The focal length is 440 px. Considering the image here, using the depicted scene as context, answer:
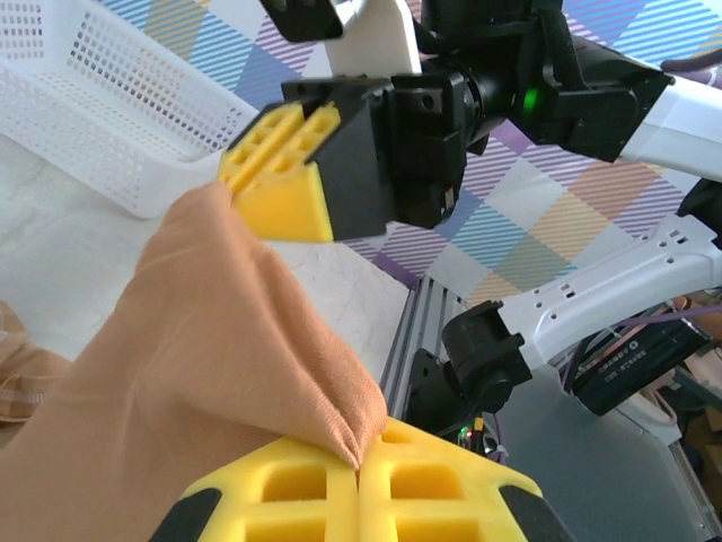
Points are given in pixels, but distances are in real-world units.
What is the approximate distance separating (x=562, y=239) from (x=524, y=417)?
0.283m

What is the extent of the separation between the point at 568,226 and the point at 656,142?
429 millimetres

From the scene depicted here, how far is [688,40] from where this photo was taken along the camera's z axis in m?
0.545

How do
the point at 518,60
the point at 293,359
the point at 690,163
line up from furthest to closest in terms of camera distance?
the point at 690,163 → the point at 518,60 → the point at 293,359

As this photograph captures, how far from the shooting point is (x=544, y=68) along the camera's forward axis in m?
0.244

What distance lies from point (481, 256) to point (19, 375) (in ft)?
2.090

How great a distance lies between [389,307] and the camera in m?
0.644

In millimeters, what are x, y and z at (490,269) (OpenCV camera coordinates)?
(231, -5, 753)

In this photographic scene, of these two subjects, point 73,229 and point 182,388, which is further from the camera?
point 73,229

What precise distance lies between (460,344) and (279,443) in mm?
392

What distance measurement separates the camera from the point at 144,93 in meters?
0.645

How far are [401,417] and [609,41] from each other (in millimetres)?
539

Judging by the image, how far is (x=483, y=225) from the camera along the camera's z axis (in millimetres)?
723

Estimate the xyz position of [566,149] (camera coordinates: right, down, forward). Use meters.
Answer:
(0.128, -0.074, 0.265)

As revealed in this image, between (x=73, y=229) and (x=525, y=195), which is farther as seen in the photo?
(x=525, y=195)

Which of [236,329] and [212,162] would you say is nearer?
[236,329]

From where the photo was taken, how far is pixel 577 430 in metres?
0.668

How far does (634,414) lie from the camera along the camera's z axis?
2.600 feet

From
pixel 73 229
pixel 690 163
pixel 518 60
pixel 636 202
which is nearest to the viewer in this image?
pixel 518 60

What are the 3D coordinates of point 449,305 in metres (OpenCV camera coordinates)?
(0.160, 0.056, 0.749)

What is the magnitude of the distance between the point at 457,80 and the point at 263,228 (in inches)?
3.91

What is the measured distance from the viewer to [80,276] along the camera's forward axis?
40.1 cm

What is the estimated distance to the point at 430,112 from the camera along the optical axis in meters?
0.188
